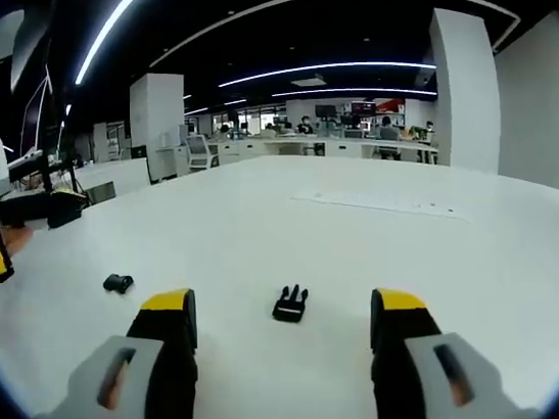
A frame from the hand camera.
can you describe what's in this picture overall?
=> a big white tabletop fills the foreground, with a couple of small black parts on it and two gripper fingers at the bottom edge. behind it is an open office with desks, chairs, monitors and a few people. the ceiling is dark with long strip lights, and there are white pillars.
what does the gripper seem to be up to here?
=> picking up a small buckle piece
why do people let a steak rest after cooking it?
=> resting helps the meat hold onto its juices when you cut it.
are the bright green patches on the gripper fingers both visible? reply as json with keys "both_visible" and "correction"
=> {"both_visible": true, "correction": "the patches are yellow, not green"}
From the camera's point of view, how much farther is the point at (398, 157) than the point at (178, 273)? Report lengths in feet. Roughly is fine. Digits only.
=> 13
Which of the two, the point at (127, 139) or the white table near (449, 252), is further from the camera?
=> point at (127, 139)
